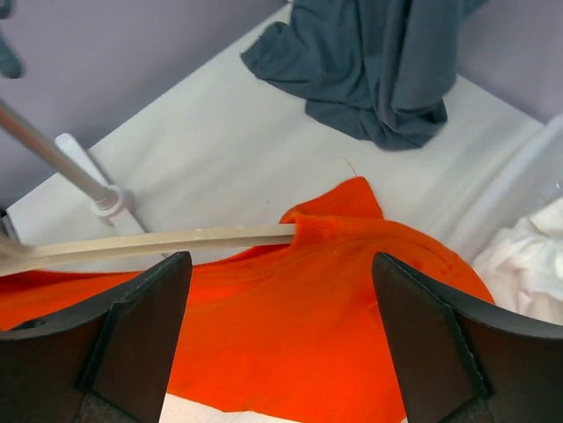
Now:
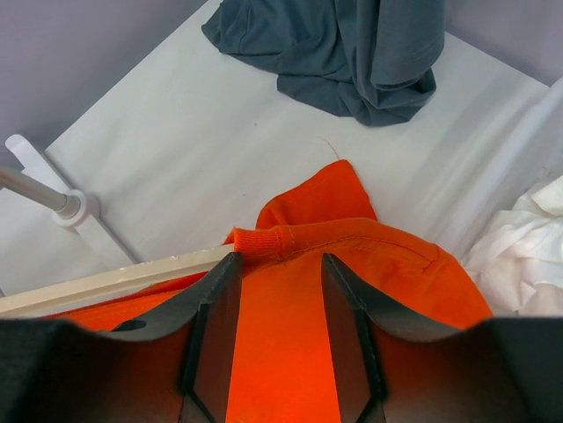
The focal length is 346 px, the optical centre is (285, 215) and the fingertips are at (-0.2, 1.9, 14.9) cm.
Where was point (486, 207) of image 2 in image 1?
[487, 225]
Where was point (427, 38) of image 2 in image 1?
[443, 71]
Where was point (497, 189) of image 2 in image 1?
[496, 210]
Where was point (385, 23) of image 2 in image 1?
[407, 57]
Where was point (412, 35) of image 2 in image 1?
[430, 68]
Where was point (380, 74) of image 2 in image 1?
[400, 99]
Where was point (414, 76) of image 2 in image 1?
[430, 102]
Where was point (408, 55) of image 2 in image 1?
[426, 83]
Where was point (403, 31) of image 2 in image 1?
[422, 64]
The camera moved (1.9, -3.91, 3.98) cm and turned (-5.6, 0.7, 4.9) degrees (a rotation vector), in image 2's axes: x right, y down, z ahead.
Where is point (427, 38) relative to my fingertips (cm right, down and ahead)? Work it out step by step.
In image 1: (443, 71)
Lens distortion: small
With the camera's turn undone = (443, 71) rotated by (5.6, -0.7, -4.9) degrees = (431, 17)
Disparity in y = 17 - 38 = -21 px
Pixels from centre = 17 - 215 = -198 px
Depth = (focal length × move down - pixels from centre × move ahead) / disparity = (346 × (-3.91) - (-198) × 3.98) / (-21) = (-1352.86 - (-788.04)) / (-21) = -564.82 / (-21) = 26.9 cm
Right of the camera ≈ 11.2 cm
Down from the camera ≈ -14.0 cm
From the fingertips = (right, down, depth) - fingertips = (11.2, -14.0, 26.9) - (-0.2, 1.9, 14.9) = (11.4, -15.9, 12.0) cm
Between the fingers? no
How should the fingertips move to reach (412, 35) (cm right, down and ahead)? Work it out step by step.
In image 1: (430, 68)
Lens distortion: small
With the camera's turn undone = (430, 68) rotated by (5.6, -0.7, -4.9) degrees = (417, 15)
Disparity in y = 15 - 35 = -20 px
Pixels from centre = 15 - 215 = -200 px
Depth = (focal length × move down - pixels from centre × move ahead) / disparity = (346 × (-3.91) - (-200) × 3.98) / (-20) = (-1352.86 - (-796)) / (-20) = -556.86 / (-20) = 27.8 cm
Right of the camera ≈ 10.3 cm
Down from the camera ≈ -14.7 cm
From the fingertips = (right, down, depth) - fingertips = (10.3, -14.7, 27.8) - (-0.2, 1.9, 14.9) = (10.5, -16.6, 12.9) cm
Between the fingers? no
